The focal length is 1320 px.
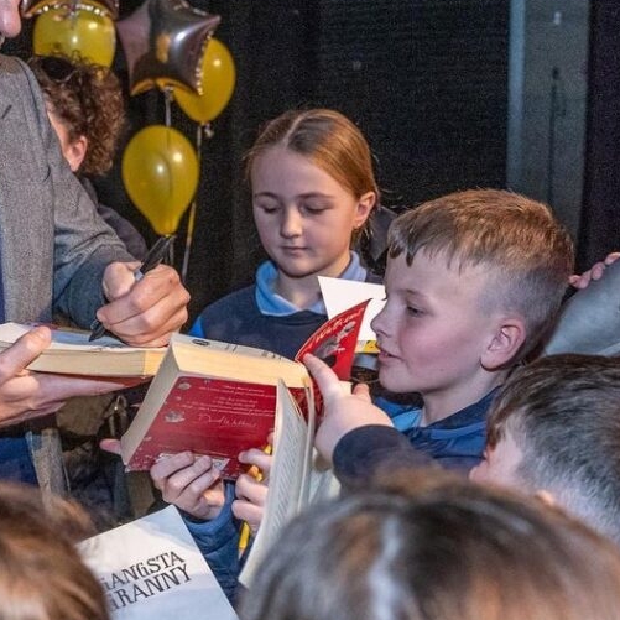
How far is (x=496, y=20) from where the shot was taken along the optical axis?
226 inches

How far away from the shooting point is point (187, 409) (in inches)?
60.5

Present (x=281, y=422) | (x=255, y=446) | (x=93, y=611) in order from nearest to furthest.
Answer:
1. (x=93, y=611)
2. (x=281, y=422)
3. (x=255, y=446)

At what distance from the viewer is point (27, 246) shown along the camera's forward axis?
1.97 metres

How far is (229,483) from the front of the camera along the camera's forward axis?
183 centimetres

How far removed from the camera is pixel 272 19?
5.30 meters

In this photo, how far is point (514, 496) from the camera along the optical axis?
0.86 m

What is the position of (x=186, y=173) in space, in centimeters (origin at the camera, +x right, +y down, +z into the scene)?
(-47, -52, 503)

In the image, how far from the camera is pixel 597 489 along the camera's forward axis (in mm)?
1367

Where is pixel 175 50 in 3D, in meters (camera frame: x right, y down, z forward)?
(-0.49, -0.95, 4.79)

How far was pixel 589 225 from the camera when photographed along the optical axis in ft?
16.7

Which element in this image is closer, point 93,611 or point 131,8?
point 93,611

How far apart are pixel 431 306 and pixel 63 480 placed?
0.68 meters

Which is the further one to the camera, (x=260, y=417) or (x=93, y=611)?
(x=260, y=417)

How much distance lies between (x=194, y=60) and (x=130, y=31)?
36 cm

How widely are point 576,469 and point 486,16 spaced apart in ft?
15.2

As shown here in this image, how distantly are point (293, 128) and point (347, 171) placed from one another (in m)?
0.16

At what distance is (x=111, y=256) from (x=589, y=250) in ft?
10.8

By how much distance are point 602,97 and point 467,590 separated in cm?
441

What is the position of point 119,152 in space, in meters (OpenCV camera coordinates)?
(-0.82, -0.68, 5.65)

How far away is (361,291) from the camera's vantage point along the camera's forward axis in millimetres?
2053

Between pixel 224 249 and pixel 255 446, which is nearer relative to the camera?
pixel 255 446

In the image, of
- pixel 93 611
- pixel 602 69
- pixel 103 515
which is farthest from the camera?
pixel 602 69
